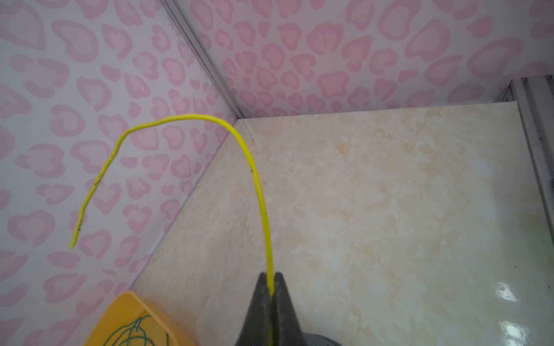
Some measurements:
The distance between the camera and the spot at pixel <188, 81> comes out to 61 cm.
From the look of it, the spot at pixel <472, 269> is 26 cm from the camera.
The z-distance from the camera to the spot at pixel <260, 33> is 52 cm.
